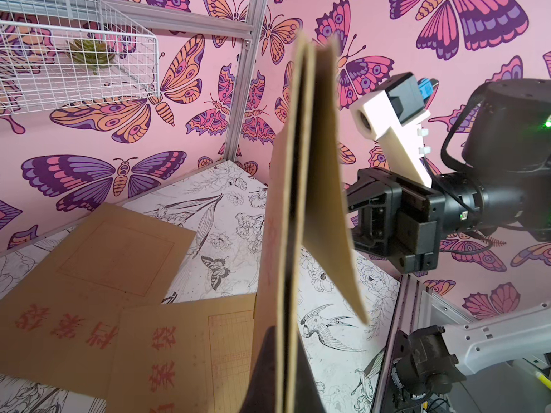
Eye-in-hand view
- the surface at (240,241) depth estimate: 66.2 cm
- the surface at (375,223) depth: 22.4 cm
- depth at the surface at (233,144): 91.1 cm
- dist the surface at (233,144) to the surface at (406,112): 78.0 cm
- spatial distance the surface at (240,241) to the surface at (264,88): 46.1 cm
